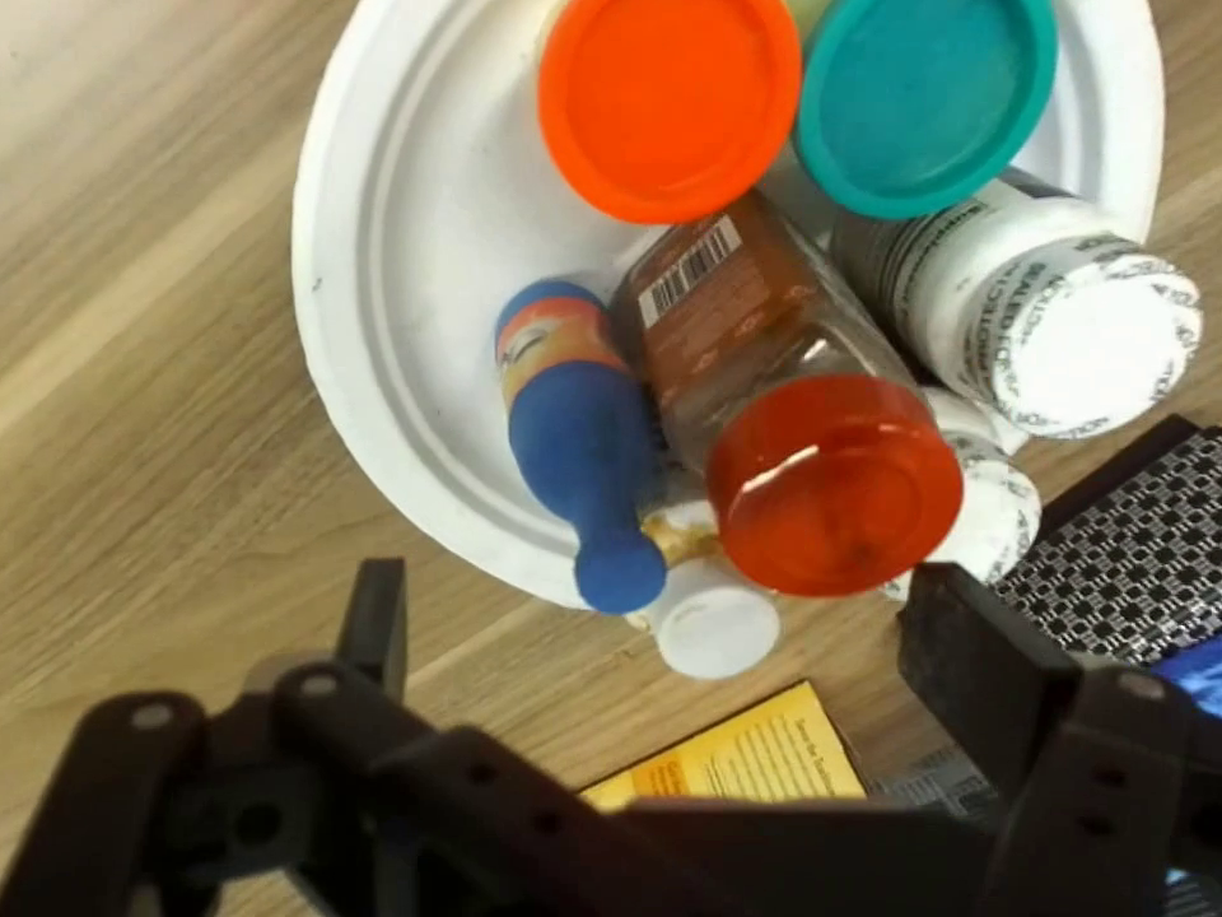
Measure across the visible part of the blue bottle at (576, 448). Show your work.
True size: about 2.9 cm
Edge pixels: (516, 460), (650, 434)
Size in the image = sqrt((650 - 516)^2 + (460 - 434)^2) = 136 px
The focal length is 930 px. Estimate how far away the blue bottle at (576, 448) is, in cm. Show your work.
Depth = focal length * true size / size in the image = 930 * 2.9 / 136 = 19.8 cm
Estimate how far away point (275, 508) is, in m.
0.293
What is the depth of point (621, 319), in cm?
25.1
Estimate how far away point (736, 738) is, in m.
0.346
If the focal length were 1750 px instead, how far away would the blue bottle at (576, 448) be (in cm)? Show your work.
Depth = focal length * true size / size in the image = 1750 * 2.9 / 136 = 37.3 cm
